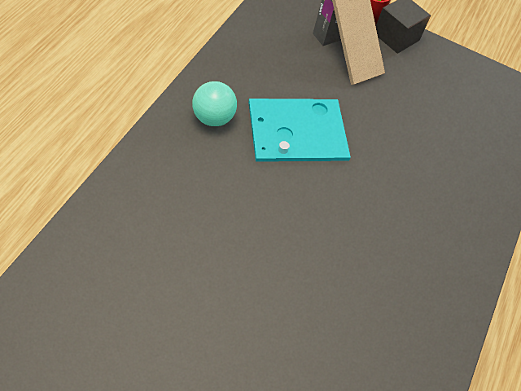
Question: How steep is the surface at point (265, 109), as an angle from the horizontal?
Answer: approximately 0°

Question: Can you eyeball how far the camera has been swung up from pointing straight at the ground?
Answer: approximately 34°

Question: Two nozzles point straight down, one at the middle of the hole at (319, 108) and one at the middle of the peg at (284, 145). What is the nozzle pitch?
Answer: approximately 10.6cm

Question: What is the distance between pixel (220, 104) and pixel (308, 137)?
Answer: approximately 14.8cm

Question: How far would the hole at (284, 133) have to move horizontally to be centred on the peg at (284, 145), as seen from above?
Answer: approximately 3.2cm

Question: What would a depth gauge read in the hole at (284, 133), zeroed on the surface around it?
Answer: approximately 0.5cm

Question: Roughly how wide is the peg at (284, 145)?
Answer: approximately 1.5cm

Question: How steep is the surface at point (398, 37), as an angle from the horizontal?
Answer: approximately 89°

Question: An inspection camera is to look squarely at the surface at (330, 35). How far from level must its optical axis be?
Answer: approximately 0°

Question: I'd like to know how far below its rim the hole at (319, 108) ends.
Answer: approximately 0.6cm

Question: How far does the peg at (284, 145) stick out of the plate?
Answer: approximately 1.2cm

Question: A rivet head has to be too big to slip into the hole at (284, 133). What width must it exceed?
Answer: approximately 2.6cm

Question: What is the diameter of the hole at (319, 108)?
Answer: approximately 2.6cm

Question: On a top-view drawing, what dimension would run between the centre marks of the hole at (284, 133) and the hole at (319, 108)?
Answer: approximately 8.0cm

